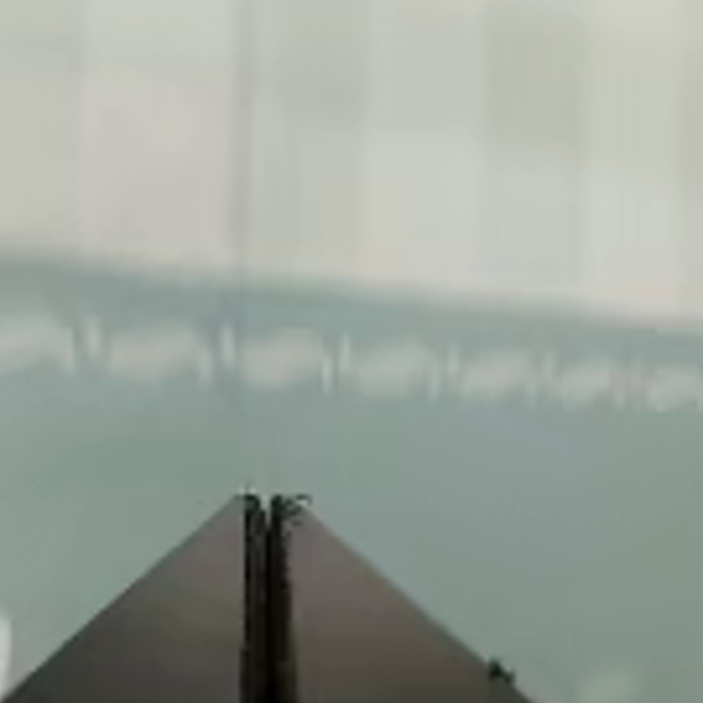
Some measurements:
Input: If you measured from the camera, would point [627, 200] or point [23, 429] be closer?
Output: Point [23, 429] is closer.
Input: From point [627, 200], how far is point [434, 565]?
Output: Somewhere around 12.7 centimeters.
Input: Depth of point [434, 226] from the viewer?
Output: I'd estimate 34.1 centimeters.
